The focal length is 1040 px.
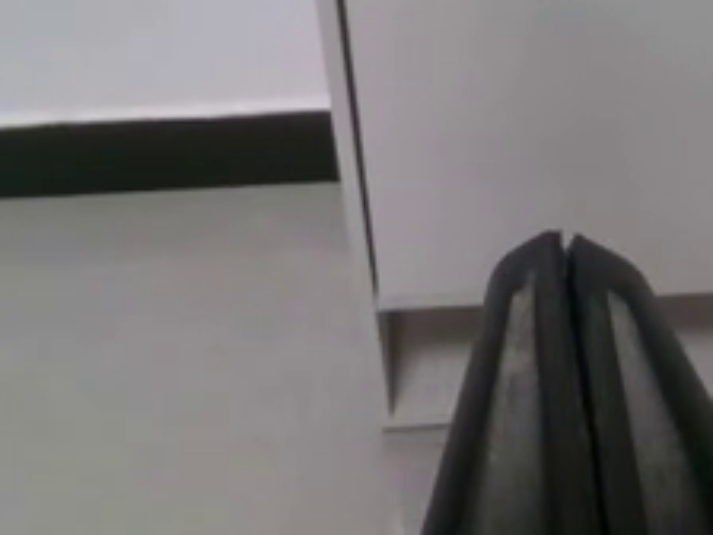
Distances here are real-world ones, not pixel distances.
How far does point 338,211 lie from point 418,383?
14.5 cm

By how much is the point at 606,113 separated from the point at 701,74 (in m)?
0.04

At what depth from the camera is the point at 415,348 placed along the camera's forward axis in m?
0.56

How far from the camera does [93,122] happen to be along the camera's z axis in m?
0.63

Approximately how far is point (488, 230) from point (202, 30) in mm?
240

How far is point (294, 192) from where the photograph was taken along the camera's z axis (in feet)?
2.15

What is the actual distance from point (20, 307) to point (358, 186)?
28.4cm

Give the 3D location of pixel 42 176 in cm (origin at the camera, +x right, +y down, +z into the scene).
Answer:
(-18.8, -5.4, 65.5)

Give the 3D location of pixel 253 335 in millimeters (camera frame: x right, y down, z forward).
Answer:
(-58, 39, 597)

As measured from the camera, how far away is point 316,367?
1.904 feet

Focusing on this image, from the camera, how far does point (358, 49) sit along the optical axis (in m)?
0.37

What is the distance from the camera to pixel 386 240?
43.8cm

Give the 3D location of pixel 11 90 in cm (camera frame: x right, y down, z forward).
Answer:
(-19.5, -10.0, 62.1)

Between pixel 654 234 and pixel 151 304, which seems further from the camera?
pixel 151 304

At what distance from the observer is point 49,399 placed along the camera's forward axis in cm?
58.1

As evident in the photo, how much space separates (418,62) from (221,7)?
24.0 cm

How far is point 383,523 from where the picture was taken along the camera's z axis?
519 millimetres

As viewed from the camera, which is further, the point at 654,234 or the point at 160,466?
the point at 160,466

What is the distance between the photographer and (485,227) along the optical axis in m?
0.43

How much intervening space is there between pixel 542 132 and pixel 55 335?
332 millimetres
